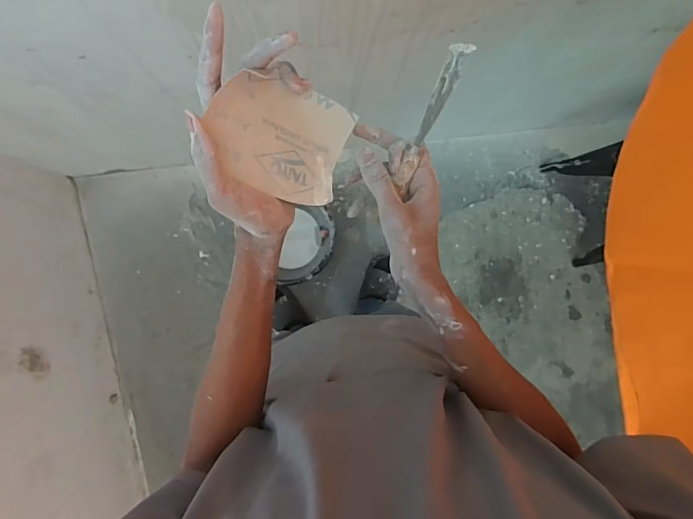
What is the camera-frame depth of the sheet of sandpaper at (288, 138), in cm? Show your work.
Opposite edges: (204, 113), (338, 159)
Real span across the view ~ 11.8 cm
Span in the image = sqrt((338 - 204)**2 + (159 - 113)**2) = 142 px
Focal length ~ 440 px
Distance from the camera = focal length * real span / span in the image = 440 * 11.8 / 142 = 36.6 cm
